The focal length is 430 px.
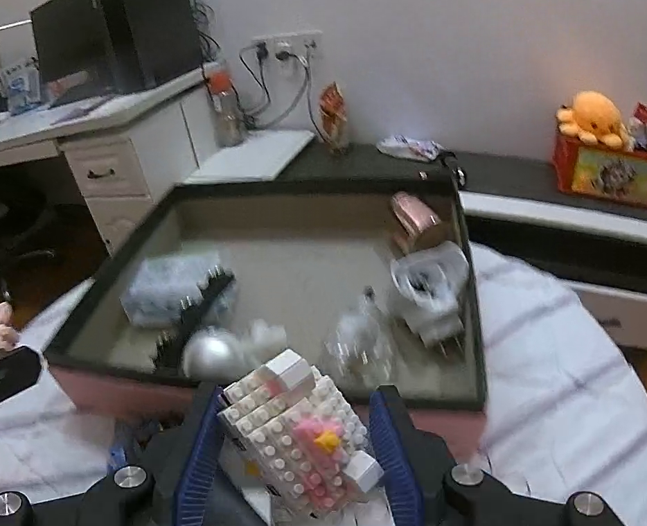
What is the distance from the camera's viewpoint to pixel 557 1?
3.002ft

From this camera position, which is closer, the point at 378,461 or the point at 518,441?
the point at 378,461

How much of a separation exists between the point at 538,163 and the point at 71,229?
2.23m

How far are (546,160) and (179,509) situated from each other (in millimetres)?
1416

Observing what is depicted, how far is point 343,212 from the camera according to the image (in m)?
0.40

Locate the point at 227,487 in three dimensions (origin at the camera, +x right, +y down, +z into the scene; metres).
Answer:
(-0.047, 0.113, 0.190)

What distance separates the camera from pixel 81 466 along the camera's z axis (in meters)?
0.23

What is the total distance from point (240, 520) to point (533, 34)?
1319 mm

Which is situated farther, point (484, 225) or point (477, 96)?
point (477, 96)

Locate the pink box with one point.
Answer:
(413, 430)

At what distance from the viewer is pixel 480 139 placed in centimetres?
126.1

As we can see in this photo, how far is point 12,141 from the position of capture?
3.824ft

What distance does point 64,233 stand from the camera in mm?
2027

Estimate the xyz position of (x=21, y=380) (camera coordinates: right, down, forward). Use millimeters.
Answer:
(-130, 49, 146)

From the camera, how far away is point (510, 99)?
1148 millimetres

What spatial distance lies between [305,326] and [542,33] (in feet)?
3.88

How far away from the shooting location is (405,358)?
10.89 inches

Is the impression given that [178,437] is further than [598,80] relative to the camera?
No
